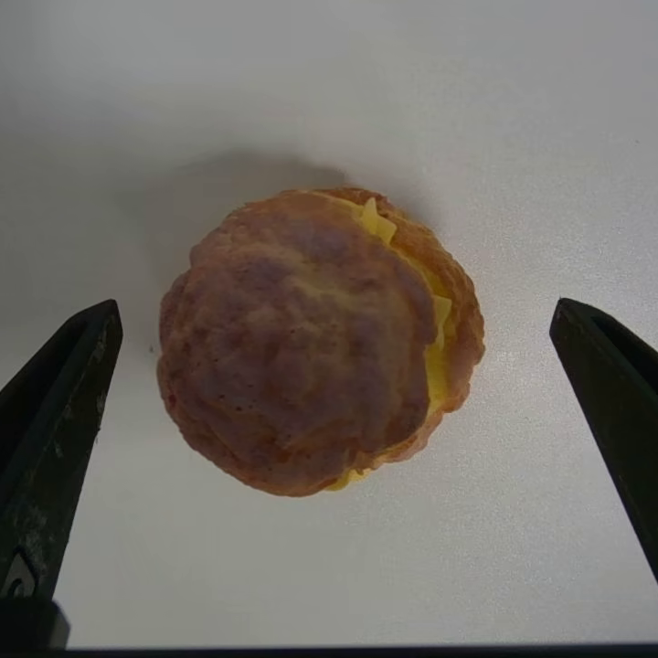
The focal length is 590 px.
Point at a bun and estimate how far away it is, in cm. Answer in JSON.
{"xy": [319, 340], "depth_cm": 11.3}
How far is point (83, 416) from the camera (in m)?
0.100
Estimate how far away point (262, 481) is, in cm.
12.8
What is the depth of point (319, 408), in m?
0.117
